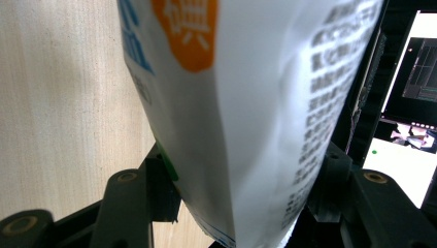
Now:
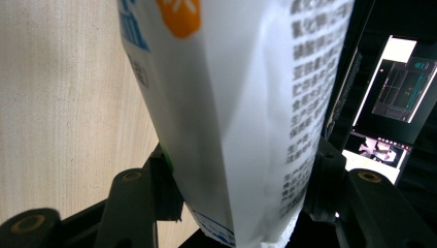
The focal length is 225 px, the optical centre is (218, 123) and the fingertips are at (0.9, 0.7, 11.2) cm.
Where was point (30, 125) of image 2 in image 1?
[61, 138]
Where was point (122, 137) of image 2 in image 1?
[145, 143]
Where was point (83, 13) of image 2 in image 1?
[100, 27]
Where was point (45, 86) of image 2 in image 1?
[72, 100]
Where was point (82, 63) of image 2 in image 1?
[103, 74]
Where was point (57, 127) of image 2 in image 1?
[85, 138]
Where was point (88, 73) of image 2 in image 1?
[109, 84]
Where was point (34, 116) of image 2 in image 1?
[64, 129]
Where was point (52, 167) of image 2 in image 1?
[84, 177]
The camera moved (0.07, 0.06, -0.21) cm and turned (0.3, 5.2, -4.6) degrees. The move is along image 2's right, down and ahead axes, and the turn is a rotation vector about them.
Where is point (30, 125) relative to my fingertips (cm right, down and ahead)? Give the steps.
In image 1: (61, 138)
Lens distortion: small
Without the rotation = (61, 138) rotated by (-0.3, -5.2, 4.6) degrees = (28, 126)
Parallax in x = 28 - 30 = -2 px, too small to triangulate
Depth ≈ 14.8 cm
Right of the camera = (x - centre x) × depth / focal length = (30 - 218) × 14.8 / 225 = -12.4 cm
Down from the camera = (y - centre y) × depth / focal length = (125 - 123) × 14.8 / 225 = 0.1 cm
From the fingertips = (right, down, depth) - fingertips = (-12.4, 0.1, 14.8) - (0.9, 0.7, 11.2) = (-13.3, -0.6, 3.6) cm
Would closing now pinch that exact spot? no
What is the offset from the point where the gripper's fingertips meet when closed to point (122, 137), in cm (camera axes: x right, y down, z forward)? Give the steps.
In image 1: (145, 143)
Lens distortion: small
Without the rotation = (145, 143) rotated by (-0.3, -5.2, 4.6) degrees = (120, 138)
Parallax in x = 120 - 122 = -2 px, too small to triangulate
Depth ≈ 21.6 cm
Right of the camera = (x - centre x) × depth / focal length = (122 - 218) × 21.6 / 225 = -9.2 cm
Down from the camera = (y - centre y) × depth / focal length = (137 - 123) × 21.6 / 225 = 1.3 cm
From the fingertips = (right, down, depth) - fingertips = (-9.2, 1.3, 21.6) - (0.9, 0.7, 11.2) = (-10.1, 0.6, 10.4) cm
Would closing now pinch that exact spot? no
